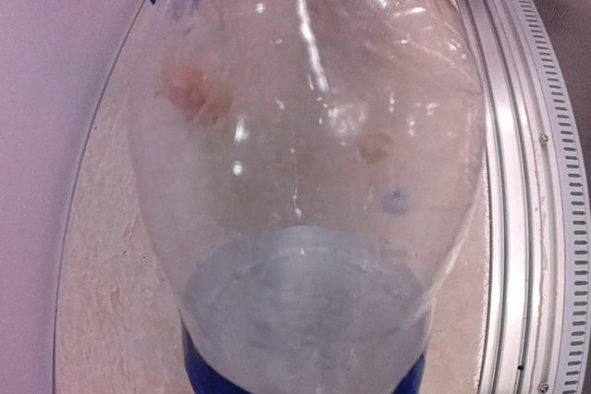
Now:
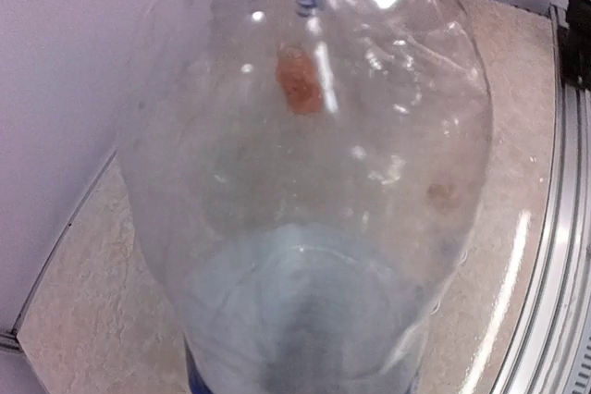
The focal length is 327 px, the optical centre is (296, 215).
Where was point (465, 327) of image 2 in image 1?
[436, 270]
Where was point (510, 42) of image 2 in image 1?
out of view
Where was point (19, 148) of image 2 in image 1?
out of view
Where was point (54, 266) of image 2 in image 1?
[60, 354]
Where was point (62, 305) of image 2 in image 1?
[81, 386]
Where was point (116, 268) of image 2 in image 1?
[108, 335]
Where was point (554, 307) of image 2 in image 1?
[524, 215]
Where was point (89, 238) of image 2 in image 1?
[76, 316]
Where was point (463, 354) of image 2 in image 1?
[444, 297]
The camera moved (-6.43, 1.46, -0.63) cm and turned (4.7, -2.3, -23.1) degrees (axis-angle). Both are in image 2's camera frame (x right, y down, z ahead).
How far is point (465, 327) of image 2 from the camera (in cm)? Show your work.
In image 1: (436, 270)
Lens distortion: too large to triangulate
Depth by eye ≈ 30.5 cm
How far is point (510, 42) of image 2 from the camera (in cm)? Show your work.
In image 1: out of view, so can't triangulate
Depth by eye ≈ 46.3 cm
